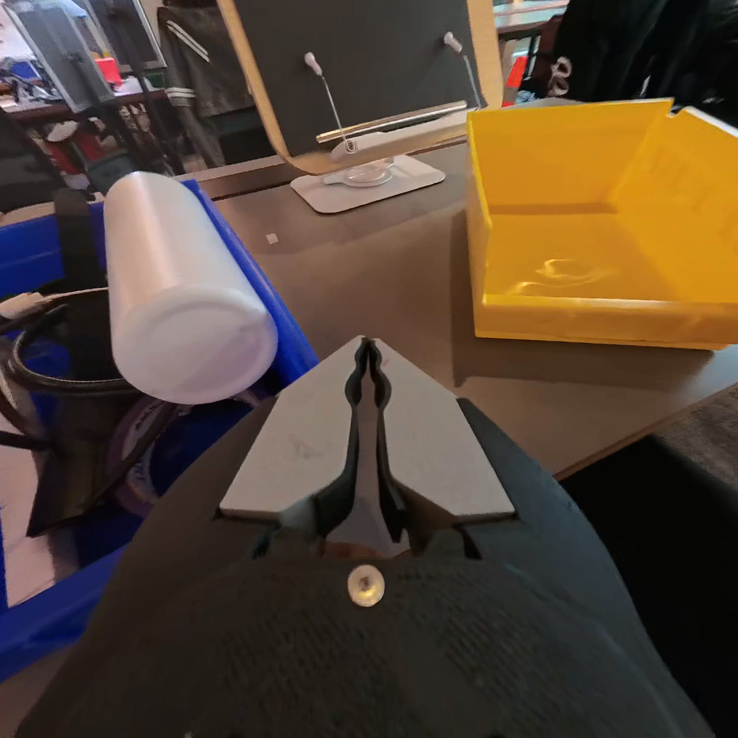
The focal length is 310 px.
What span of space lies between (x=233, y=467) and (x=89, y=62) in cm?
217.6

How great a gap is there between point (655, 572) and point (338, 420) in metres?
0.37

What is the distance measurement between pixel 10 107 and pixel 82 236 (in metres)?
2.42

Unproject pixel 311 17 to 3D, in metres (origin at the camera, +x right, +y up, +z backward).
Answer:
(-0.060, 0.365, -0.322)

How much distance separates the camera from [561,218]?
393 millimetres

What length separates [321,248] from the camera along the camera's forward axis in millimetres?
392

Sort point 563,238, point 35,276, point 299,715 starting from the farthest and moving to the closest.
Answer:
point 563,238, point 35,276, point 299,715

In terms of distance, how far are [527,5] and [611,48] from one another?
3330 millimetres

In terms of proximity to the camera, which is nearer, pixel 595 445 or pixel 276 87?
pixel 595 445

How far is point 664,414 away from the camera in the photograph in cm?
21.4

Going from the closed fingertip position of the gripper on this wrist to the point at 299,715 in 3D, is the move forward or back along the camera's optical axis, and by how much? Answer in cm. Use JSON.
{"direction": "back", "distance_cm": 11.4}

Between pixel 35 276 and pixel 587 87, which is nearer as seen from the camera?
pixel 35 276

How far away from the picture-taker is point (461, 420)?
88mm

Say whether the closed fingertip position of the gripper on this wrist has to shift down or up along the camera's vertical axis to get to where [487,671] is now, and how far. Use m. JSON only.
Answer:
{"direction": "down", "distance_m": 0.055}

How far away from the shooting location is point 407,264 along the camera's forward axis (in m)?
0.36

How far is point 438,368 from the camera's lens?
10.06 inches

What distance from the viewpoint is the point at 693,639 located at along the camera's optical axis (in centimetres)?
23.1

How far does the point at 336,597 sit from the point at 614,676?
3.9 cm

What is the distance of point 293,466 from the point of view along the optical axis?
0.07m

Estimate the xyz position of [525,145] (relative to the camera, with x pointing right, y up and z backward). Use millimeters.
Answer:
(189, 270, -373)

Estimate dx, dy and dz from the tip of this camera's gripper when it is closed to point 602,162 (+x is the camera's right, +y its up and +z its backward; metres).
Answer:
(0.281, 0.234, -0.221)

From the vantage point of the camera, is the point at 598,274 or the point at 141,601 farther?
the point at 598,274

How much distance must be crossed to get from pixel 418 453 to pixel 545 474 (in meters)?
0.03

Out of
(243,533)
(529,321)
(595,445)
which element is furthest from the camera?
(529,321)

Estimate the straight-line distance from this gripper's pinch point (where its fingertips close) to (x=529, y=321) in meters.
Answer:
0.15

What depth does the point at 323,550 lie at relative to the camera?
0.17 m

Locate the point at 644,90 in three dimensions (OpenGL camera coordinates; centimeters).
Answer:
(149.5, 151.2, -168.1)
